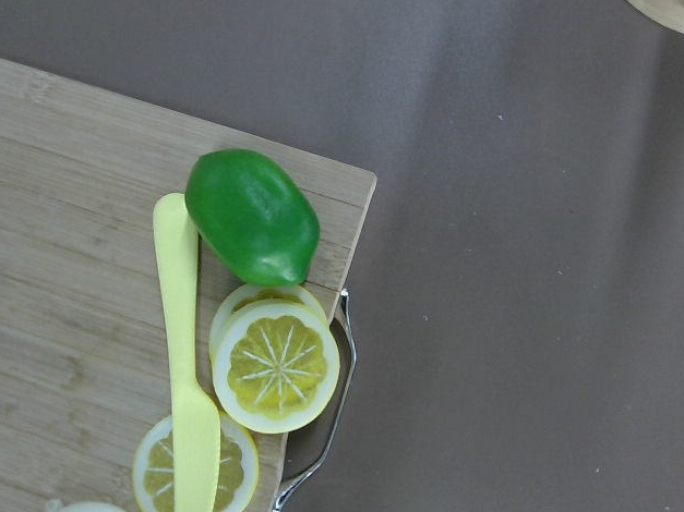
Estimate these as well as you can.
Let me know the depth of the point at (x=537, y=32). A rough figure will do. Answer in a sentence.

I'd say 291 millimetres.

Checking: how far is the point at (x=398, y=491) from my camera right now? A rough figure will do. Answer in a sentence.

I'd say 255 millimetres.

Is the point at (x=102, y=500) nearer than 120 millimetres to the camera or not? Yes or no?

No.

